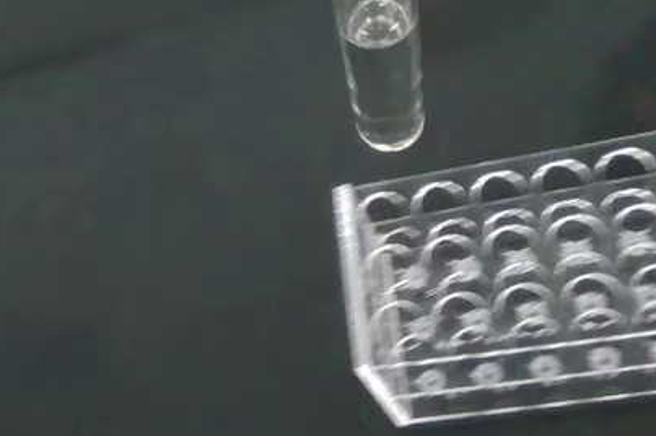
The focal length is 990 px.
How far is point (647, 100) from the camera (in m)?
0.48
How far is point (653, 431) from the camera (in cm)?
40.3
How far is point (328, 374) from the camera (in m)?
0.46
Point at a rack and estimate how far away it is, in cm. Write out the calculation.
Position in the image: (544, 280)
Opposite edges: (525, 156), (558, 406)
Apparent span = √((558 − 525)² + (406 − 156)²) = 252 px
True span ≈ 10.6 cm
Depth = focal length × true span / apparent span = 990 × 10.6 / 252 = 41.6 cm
